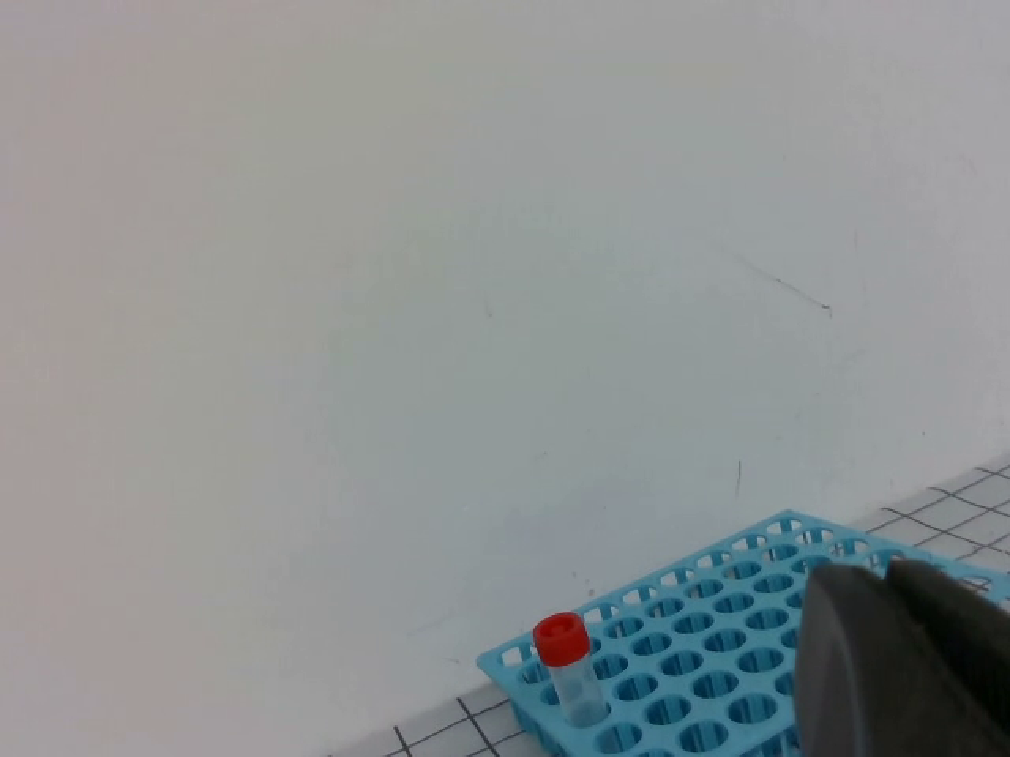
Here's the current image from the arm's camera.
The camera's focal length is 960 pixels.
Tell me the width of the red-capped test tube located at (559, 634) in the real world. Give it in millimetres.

24mm

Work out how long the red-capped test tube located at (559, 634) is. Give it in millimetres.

63mm

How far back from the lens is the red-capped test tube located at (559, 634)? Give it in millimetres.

535mm

